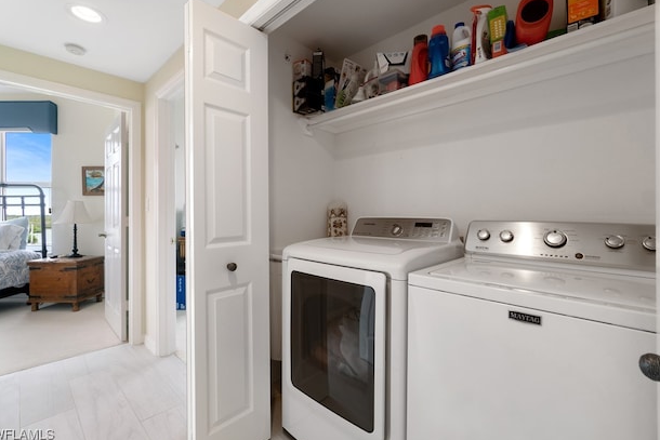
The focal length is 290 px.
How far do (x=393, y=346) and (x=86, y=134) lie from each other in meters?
5.27

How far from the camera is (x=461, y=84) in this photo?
1.37 metres

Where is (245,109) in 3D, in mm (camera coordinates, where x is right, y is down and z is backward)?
(-417, -541, -1392)

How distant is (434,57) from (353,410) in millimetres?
1680

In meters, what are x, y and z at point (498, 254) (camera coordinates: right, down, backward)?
(0.72, 0.15, -1.25)

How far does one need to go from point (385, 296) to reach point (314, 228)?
1100mm

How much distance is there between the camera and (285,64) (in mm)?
1892

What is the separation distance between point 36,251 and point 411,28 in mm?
5583

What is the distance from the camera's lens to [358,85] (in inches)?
72.5

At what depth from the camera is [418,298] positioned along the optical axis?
1.01 meters

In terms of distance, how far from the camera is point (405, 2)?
1619mm

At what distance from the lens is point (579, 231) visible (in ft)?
3.63

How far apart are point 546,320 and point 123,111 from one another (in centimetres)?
329

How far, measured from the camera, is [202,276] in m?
1.26

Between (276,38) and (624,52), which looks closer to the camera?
(624,52)

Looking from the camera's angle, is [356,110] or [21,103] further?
[21,103]

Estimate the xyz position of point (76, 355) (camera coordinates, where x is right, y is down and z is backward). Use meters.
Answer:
(-2.12, 1.12, -2.37)

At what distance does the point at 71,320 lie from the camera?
3.11 metres

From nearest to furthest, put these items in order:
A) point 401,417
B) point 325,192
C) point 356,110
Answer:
1. point 401,417
2. point 356,110
3. point 325,192

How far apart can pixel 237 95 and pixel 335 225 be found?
1.07 metres

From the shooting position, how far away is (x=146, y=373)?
6.99 feet

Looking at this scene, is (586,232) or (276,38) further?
(276,38)

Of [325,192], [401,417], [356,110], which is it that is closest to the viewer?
[401,417]
